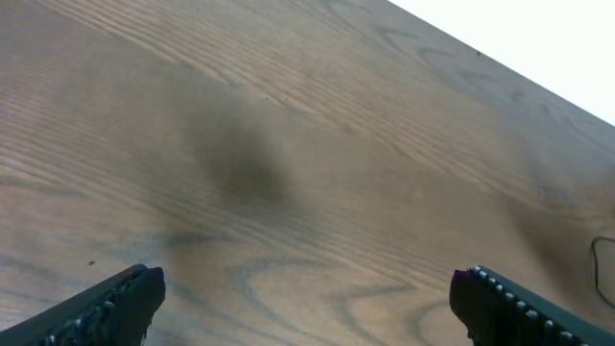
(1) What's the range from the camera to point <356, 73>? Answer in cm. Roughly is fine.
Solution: About 48 centimeters
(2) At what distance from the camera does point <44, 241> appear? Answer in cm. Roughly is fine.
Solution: About 25 centimeters
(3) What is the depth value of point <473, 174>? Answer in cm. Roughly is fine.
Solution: About 50 centimeters
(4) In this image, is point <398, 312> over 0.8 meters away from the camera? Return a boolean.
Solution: False
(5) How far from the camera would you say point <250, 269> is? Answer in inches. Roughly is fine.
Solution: About 12 inches
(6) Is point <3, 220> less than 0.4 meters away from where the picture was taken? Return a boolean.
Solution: True
